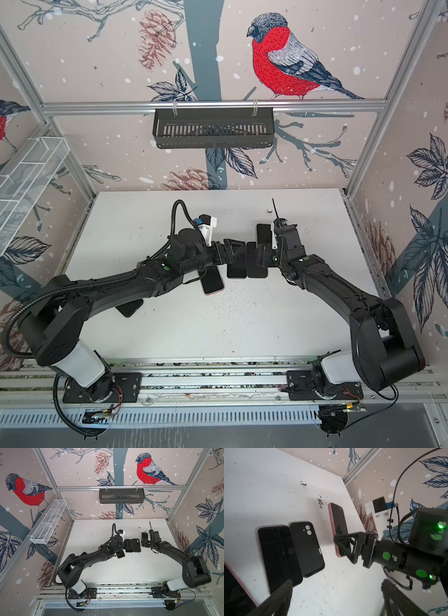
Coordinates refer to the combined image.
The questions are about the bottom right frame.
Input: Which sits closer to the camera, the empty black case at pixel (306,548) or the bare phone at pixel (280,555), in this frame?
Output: The bare phone.
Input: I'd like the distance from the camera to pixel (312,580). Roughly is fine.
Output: 265 millimeters.
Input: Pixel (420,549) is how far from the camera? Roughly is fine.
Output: 159 millimeters.
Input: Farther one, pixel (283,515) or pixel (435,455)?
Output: Pixel (435,455).
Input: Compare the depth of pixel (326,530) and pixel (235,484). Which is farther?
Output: Pixel (326,530).
